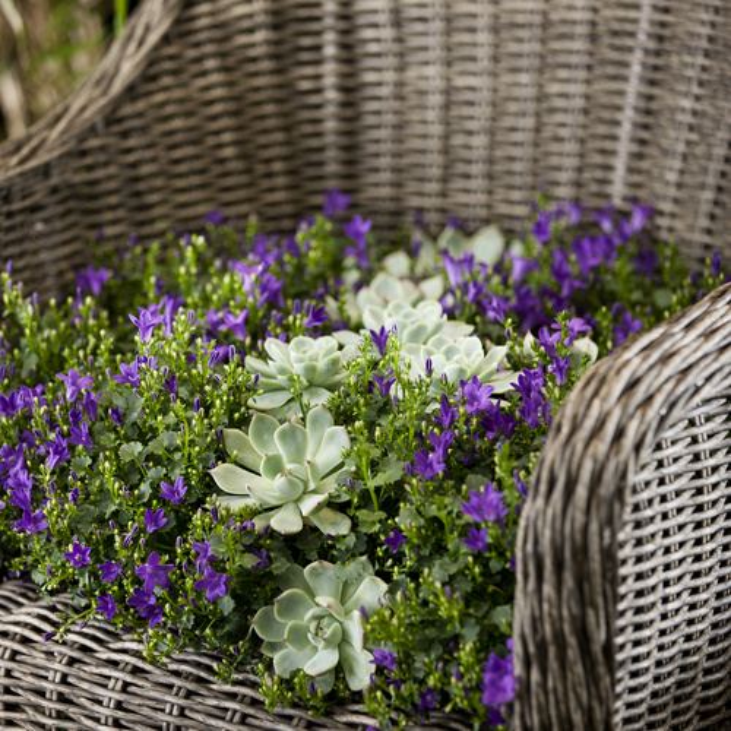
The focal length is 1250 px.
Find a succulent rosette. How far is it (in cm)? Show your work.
Location: (287, 471)
Edges: (227, 451), (336, 487)
Apparent span = sqrt((336 - 227)^2 + (487 - 451)^2) = 115 px
True span: about 9.9 cm
Depth = focal length * true span / apparent span = 1250 * 9.9 / 115 = 107.6 cm
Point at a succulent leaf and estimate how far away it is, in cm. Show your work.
Location: (355, 665)
Edges: (345, 641), (363, 687)
Apparent span = sqrt((363 - 345)^2 + (687 - 641)^2) = 49 px
True span: about 4.1 cm
Depth = focal length * true span / apparent span = 1250 * 4.1 / 49 = 104.6 cm
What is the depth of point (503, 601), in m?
0.995
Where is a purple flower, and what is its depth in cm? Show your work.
Location: (499, 679)
Edges: (494, 705), (509, 639)
Apparent span = sqrt((509 - 494)^2 + (705 - 639)^2) = 68 px
True span: about 5.0 cm
Depth = focal length * true span / apparent span = 1250 * 5.0 / 68 = 91.9 cm
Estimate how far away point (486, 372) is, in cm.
111.1
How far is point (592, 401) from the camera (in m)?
0.919
